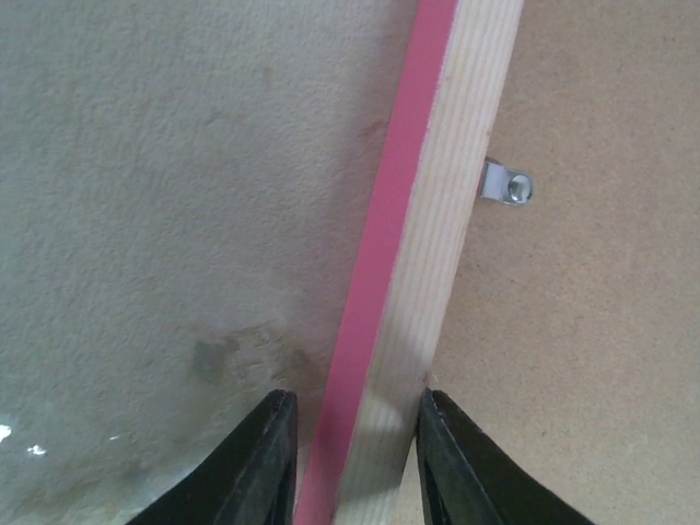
Given the spot at pixel column 644, row 326 and the spot at pixel column 207, row 193, the farther one from the lens is the spot at pixel column 644, row 326.
The spot at pixel column 216, row 439 is at a depth of 9.4cm.
The spot at pixel column 197, row 407 has a depth from the camera of 9.2cm.
The z-distance from the camera to the spot at pixel column 153, row 246 is 8.4cm.
The distance between the lens and the spot at pixel column 120, row 47 is 7.7cm.
